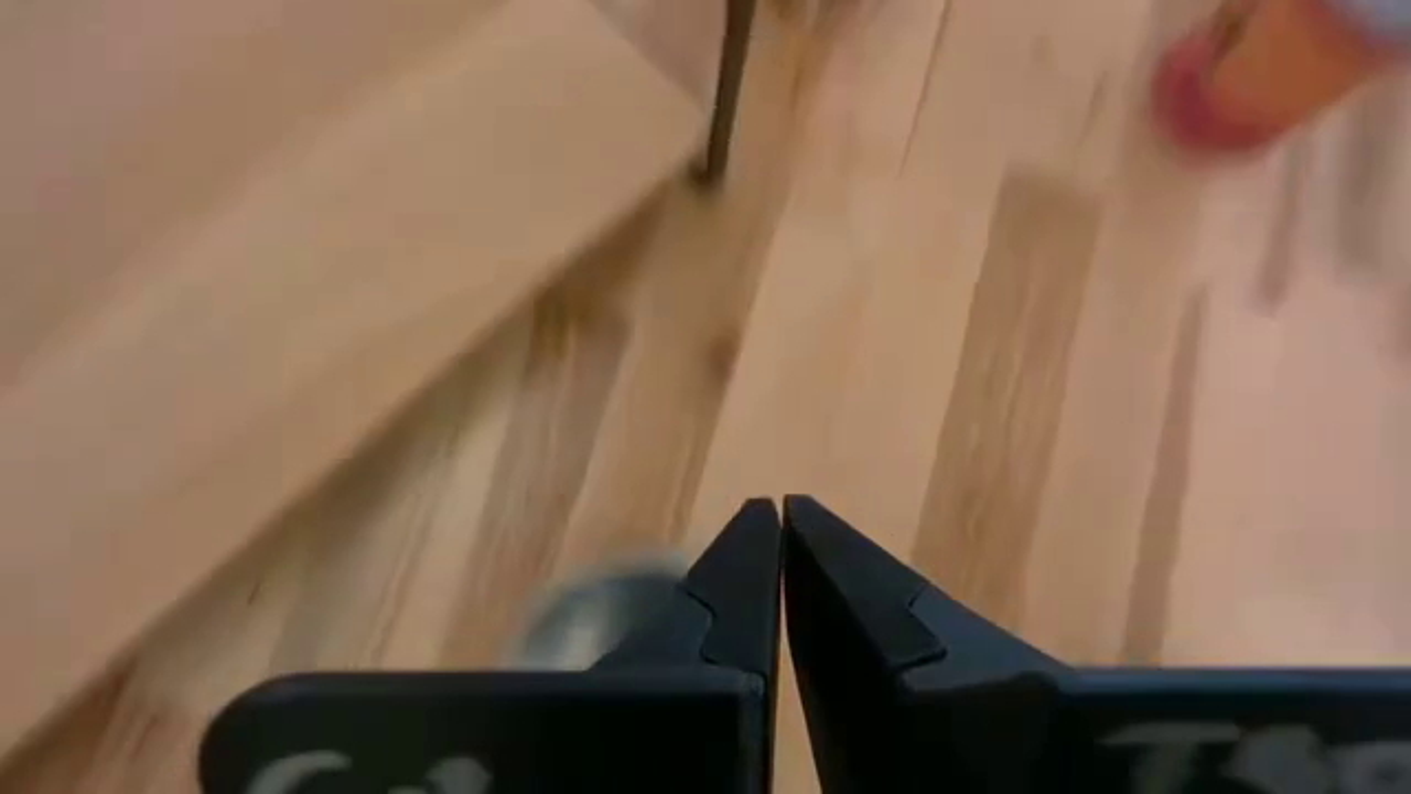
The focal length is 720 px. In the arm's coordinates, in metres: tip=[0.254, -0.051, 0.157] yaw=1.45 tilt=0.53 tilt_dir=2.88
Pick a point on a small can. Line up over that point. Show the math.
Small can: pixel (1275, 56)
Where the gripper would land: (705, 531)
Gap right in the image ≈ 0.215 m
Gap up in the image ≈ 0.178 m
Image right, in the arm's axes = (cos(yaw), sin(yaw)) = (cos(1.45), sin(1.45)) = (0.121, 0.993)
Image up, in the arm's axes = (-sin(yaw), cos(yaw)) = (-0.993, 0.121)
Move = gap right × image right + gap up × image up = 0.215 × (0.121, 0.993) + 0.178 × (-0.993, 0.121) = (-0.151, 0.235) m
Target = tip + move = (0.254, -0.051) + (-0.151, 0.235) = (0.103, 0.184) m
Distance to move = √((-0.151)² + 0.235²) = 0.279 m
Lined up before the move (within 0.02 m)? 0.279 ≥ 0.02, so no
